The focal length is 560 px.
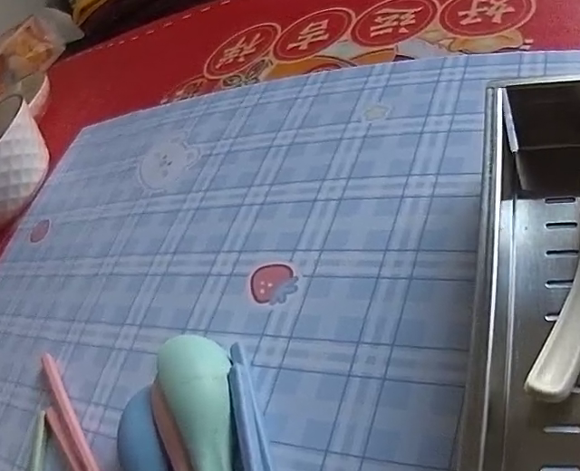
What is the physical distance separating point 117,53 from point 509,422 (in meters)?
0.64

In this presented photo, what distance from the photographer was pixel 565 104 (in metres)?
0.24

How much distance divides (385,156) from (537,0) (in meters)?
0.19

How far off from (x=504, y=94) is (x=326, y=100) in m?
0.15

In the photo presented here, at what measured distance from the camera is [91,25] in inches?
32.02

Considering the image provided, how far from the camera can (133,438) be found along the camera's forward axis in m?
0.23

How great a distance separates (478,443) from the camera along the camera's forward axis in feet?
0.48

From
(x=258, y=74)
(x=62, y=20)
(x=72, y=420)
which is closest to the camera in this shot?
(x=72, y=420)

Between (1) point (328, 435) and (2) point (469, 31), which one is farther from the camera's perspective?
(2) point (469, 31)

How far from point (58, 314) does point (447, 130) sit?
275mm

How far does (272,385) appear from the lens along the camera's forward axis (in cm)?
24.4

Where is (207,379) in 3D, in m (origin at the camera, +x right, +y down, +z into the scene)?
(-0.037, 0.061, 0.235)

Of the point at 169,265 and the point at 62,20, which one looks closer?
the point at 169,265

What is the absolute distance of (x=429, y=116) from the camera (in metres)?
0.32

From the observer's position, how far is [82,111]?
58.5cm

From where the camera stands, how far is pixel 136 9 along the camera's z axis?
0.81 meters

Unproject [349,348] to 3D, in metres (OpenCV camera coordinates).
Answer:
(0.025, 0.049, 0.238)

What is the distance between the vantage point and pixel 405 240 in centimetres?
26.3

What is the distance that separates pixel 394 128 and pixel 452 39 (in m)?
0.10

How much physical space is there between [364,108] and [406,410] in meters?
0.20

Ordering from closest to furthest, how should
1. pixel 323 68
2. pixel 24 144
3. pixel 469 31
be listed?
pixel 469 31
pixel 323 68
pixel 24 144

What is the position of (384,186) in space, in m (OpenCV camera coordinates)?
(0.049, -0.027, 0.294)

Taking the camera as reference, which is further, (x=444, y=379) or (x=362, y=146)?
(x=362, y=146)
